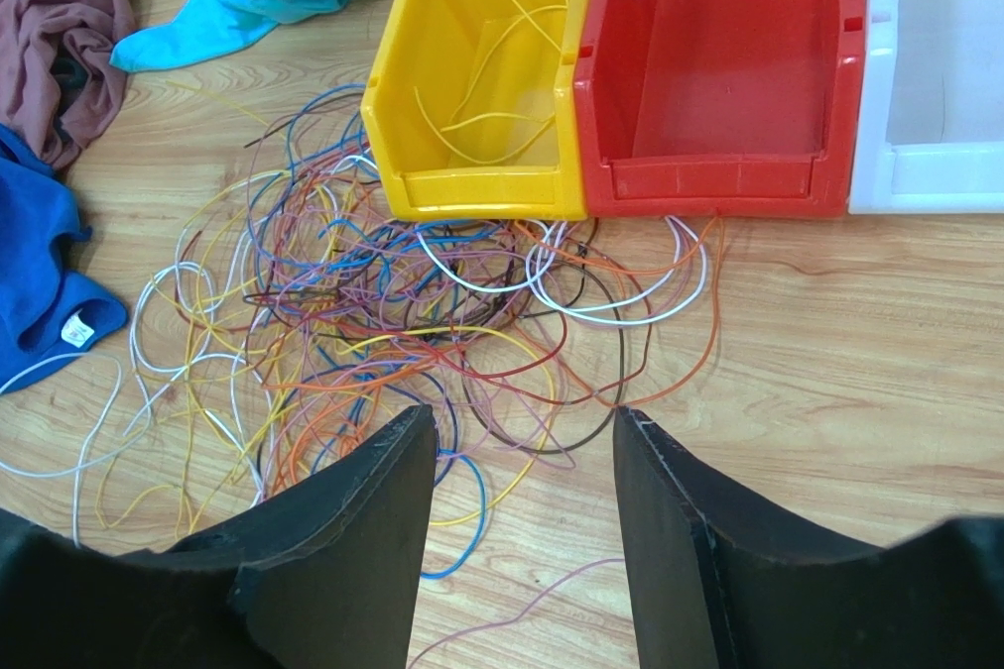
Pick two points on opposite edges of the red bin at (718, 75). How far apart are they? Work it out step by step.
Actual size ≈ 12.0 cm
Opposite edges: (576, 106), (858, 106)
Size in pixels = 858 − 576 = 282 px
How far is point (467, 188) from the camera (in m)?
0.35
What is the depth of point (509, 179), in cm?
33.8
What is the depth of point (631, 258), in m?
0.35
